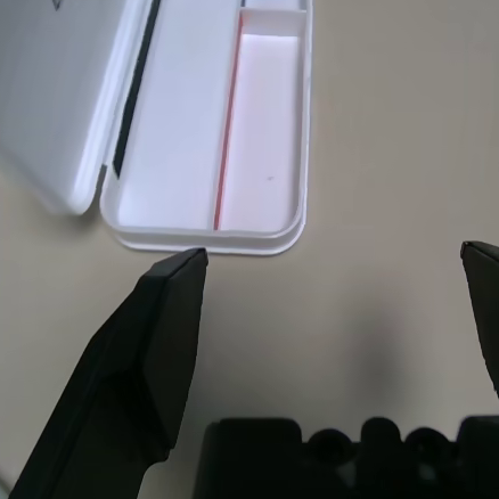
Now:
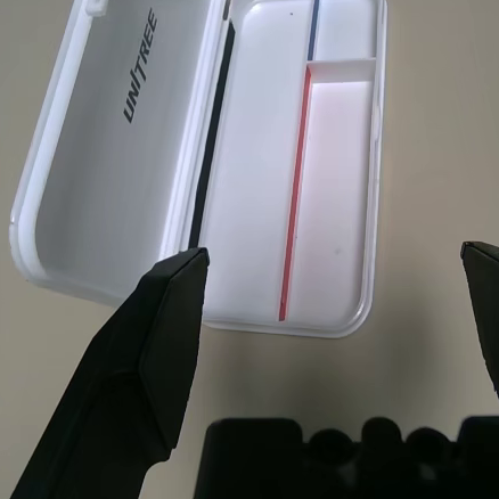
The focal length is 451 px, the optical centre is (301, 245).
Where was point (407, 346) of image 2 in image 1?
[393, 379]
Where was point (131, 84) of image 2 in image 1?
moved
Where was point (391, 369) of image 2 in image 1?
[371, 398]
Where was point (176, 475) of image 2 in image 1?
hidden
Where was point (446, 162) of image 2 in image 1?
[474, 213]
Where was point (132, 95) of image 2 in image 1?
moved
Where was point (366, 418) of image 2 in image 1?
hidden
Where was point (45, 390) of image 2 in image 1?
out of view
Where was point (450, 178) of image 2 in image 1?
[475, 229]
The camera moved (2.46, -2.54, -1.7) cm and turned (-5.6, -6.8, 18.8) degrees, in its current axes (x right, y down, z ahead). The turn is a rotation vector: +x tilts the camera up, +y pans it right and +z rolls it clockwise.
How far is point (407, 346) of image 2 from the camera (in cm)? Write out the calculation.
In image 1: (393, 379)
Lens distortion: small
With the camera's turn undone = (393, 379) rotated by (5.6, 6.8, -18.8) degrees = (479, 291)
Disparity in x = 479 - 407 = 72 px
Pixels from centre = 479 - 301 = 178 px
Depth = (focal length · move right - pixels from centre · move ahead) / disparity = (451 · 2.46 - 178 · (-1.7)) / 72 = (1109.46 - (-302.6)) / 72 = 1412.06 / 72 = 19.6 cm
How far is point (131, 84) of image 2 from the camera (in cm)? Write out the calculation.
In image 1: it moved, so can't triangulate
Estimated depth ≈ 18.2 cm
